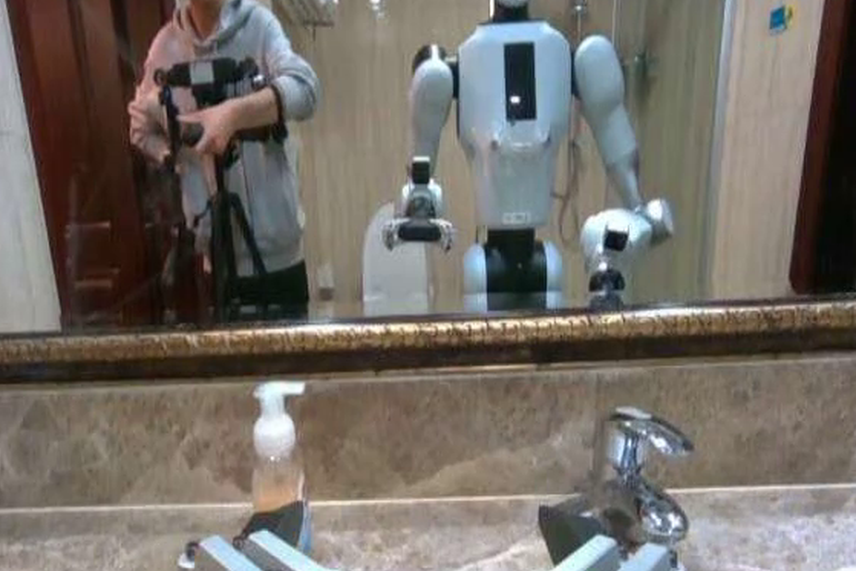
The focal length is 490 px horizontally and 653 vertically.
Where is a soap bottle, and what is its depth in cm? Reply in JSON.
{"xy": [279, 476], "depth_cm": 47.2}
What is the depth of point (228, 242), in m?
1.47
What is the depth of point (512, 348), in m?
0.55
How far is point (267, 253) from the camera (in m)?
1.49
